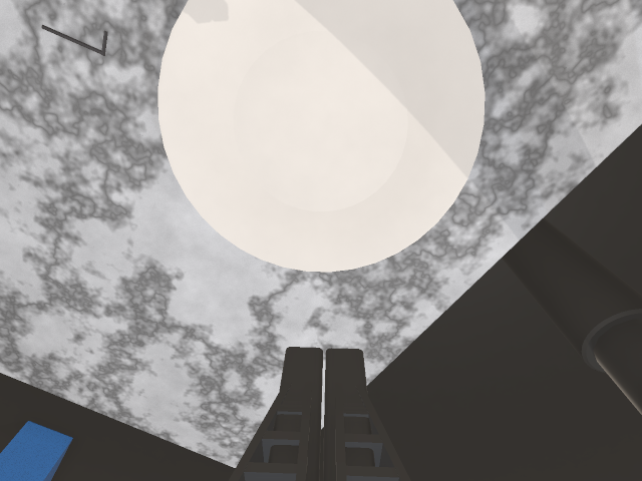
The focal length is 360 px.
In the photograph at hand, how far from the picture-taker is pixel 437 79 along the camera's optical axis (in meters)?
0.275

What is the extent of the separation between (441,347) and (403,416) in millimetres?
407

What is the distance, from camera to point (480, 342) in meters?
1.315

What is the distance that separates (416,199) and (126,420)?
493 millimetres

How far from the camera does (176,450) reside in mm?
1700

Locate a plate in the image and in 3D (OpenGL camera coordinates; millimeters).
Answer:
[321,123], at (0, 99, -302)

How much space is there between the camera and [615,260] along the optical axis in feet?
3.731

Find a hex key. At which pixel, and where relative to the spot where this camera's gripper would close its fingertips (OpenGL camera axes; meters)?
(79, 42), offset (-0.192, 0.191, -0.181)

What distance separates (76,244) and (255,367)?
0.791ft

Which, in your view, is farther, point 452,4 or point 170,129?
point 170,129

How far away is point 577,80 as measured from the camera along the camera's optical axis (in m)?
0.282

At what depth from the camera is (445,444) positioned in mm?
1593

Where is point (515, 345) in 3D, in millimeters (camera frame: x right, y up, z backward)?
(713, -385, -1315)

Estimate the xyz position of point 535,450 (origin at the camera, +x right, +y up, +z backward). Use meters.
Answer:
(0.948, -0.930, -1.585)

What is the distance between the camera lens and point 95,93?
303 mm

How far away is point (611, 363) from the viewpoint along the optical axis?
1.165 feet

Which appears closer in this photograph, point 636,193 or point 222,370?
point 222,370

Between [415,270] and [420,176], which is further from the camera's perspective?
[415,270]

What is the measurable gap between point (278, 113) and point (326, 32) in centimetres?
7.1
